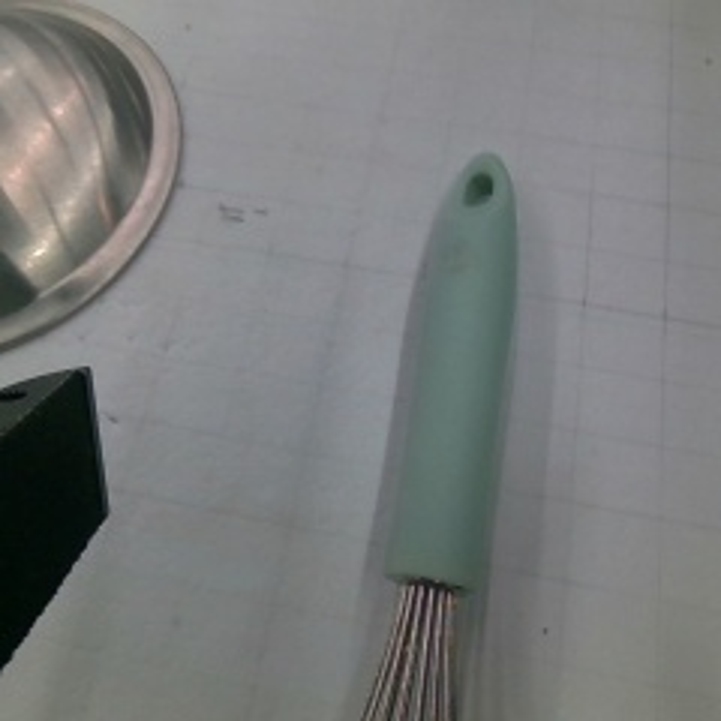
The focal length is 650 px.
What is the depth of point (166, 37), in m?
0.236
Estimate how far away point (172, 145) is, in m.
0.213
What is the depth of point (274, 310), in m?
0.195
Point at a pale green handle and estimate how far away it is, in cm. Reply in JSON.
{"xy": [440, 545], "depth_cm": 14.3}
